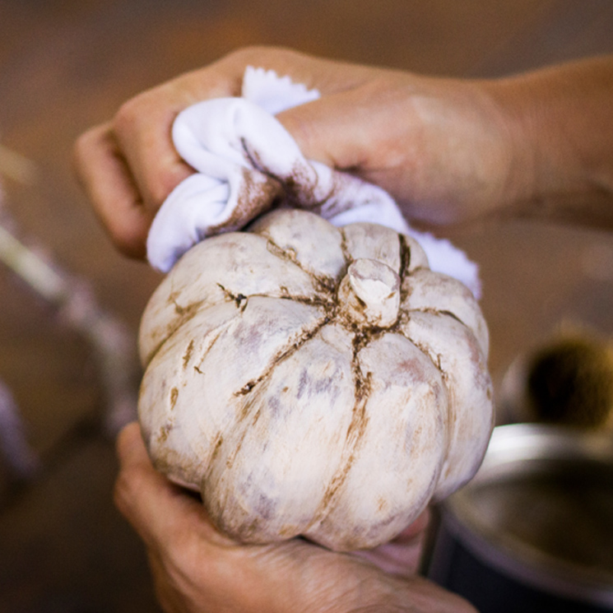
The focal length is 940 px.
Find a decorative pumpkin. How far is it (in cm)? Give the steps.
Location: (314, 380)
Endpoints: (141, 338), (489, 424)
Size in the image = √((489 - 141)² + (424 - 338)²) = 358 px
Actual size ≈ 11.8 cm
Distance from the camera = focal length × actual size / size in the image = 940 × 11.8 / 358 = 31.0 cm
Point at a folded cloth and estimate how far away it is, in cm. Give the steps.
Location: (268, 178)
Endpoints: (177, 150), (476, 267)
Size in the image = √((476 - 177)² + (267 - 150)²) = 321 px
Actual size ≈ 11.7 cm
Distance from the camera = focal length × actual size / size in the image = 940 × 11.7 / 321 = 34.3 cm
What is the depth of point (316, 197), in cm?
35.4
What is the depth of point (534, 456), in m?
0.480
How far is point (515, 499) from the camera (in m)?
0.473
